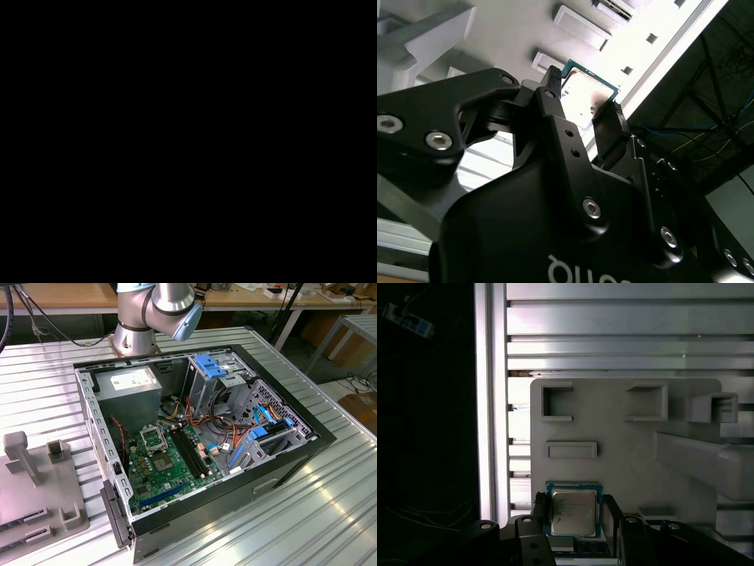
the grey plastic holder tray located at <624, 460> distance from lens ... 26.9 cm
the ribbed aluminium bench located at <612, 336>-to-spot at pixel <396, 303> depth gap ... 80.4 cm
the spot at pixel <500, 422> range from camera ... 27.7 cm
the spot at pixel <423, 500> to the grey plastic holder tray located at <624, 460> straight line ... 120.4 cm
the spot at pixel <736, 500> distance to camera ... 13.1 cm
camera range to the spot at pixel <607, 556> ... 25.3 cm
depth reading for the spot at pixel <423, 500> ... 114.2 cm
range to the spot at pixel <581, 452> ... 26.0 cm
